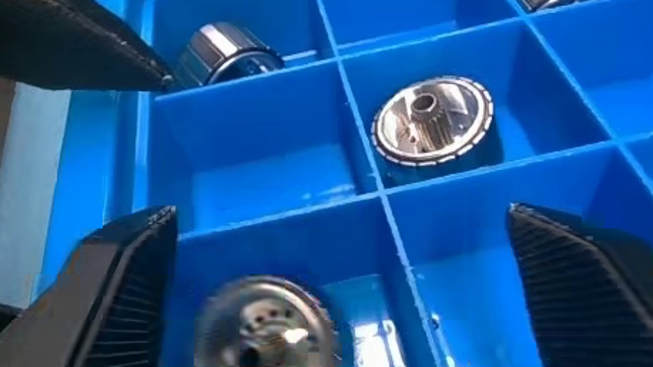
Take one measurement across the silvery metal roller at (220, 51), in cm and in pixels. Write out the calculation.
Real size ≈ 2.8 cm
Edge pixels: (179, 61), (262, 42)
Size in the image = √((262 - 179)² + (61 - 42)²) = 85 px
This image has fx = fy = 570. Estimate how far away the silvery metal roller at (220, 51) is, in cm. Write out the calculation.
Depth = focal length × real size / size in the image = 570 × 2.8 / 85 = 18.8 cm
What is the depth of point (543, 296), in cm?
9.0
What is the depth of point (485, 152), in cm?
15.0
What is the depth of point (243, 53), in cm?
17.5
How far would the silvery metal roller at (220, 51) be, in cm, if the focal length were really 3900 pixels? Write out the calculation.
Depth = focal length × real size / size in the image = 3900 × 2.8 / 85 = 128.5 cm
